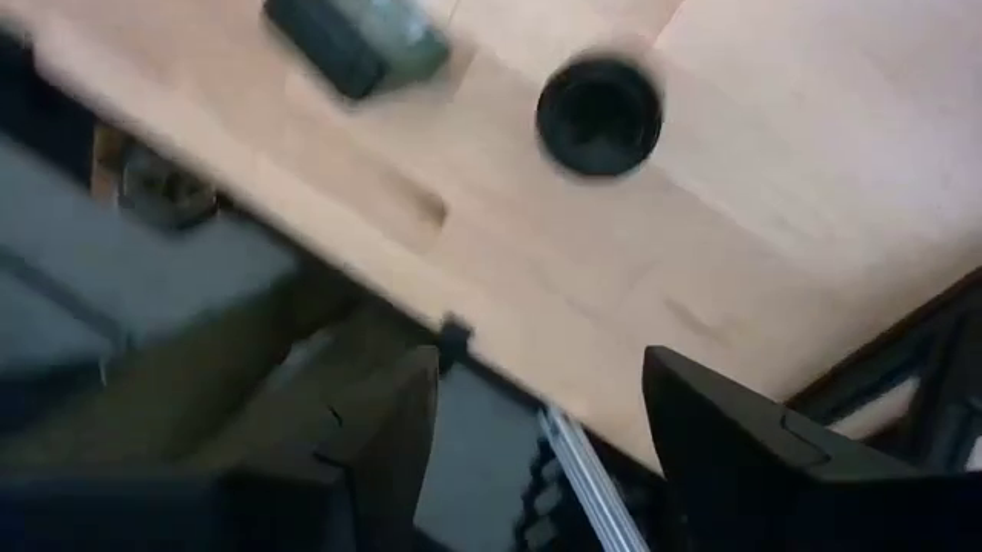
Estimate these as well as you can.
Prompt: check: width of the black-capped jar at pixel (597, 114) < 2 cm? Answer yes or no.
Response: no

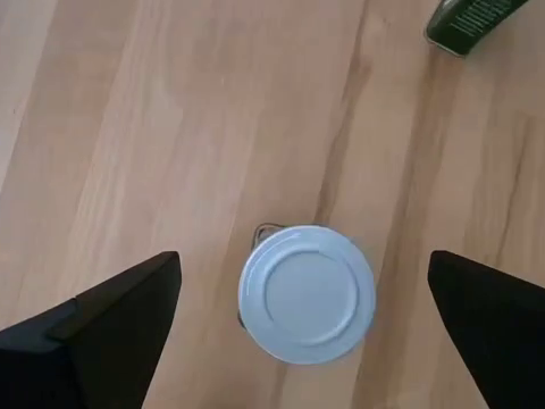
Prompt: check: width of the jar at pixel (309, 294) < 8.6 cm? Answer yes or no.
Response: yes

